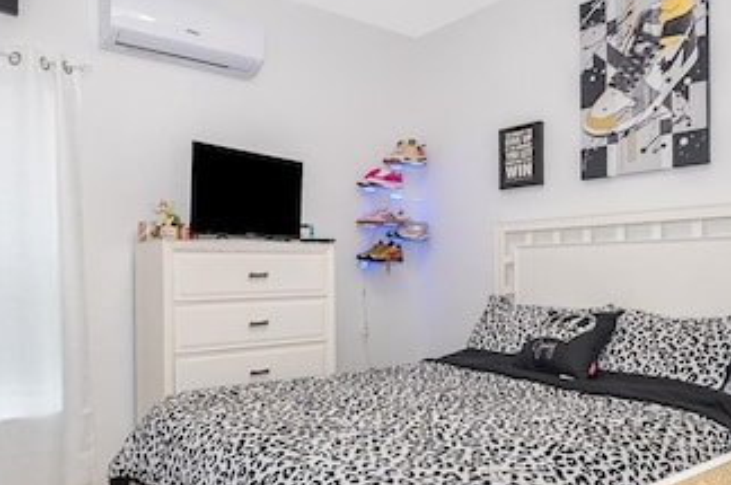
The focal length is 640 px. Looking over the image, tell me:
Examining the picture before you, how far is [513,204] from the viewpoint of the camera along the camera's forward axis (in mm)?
3690

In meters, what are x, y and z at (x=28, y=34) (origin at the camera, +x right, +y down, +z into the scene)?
(-1.54, -0.94, 2.92)

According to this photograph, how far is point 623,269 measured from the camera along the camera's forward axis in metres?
3.06

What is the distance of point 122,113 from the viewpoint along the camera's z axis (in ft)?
10.4

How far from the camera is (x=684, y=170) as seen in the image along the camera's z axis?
9.67 ft

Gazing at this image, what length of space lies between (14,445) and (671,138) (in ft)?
10.6

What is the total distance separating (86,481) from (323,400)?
1.48 m

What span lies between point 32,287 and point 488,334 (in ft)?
7.00

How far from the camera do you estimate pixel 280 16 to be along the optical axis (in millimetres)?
3750

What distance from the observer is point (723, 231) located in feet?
9.16

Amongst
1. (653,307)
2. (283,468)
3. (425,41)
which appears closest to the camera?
(283,468)

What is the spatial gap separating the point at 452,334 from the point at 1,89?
274cm

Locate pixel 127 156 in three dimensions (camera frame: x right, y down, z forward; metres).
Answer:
(-1.19, -0.42, 3.18)

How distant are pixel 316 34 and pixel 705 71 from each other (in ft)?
6.99

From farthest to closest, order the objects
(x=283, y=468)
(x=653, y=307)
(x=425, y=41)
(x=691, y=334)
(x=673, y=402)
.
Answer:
(x=425, y=41), (x=653, y=307), (x=691, y=334), (x=673, y=402), (x=283, y=468)

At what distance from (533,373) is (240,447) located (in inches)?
54.6

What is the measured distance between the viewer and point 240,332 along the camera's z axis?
10.2ft

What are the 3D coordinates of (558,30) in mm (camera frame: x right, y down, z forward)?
(1023, -1125, 3475)

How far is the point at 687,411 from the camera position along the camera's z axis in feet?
6.59

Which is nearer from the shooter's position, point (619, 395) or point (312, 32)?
point (619, 395)

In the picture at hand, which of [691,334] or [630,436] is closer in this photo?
[630,436]

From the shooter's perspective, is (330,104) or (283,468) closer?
(283,468)

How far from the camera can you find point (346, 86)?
406 cm
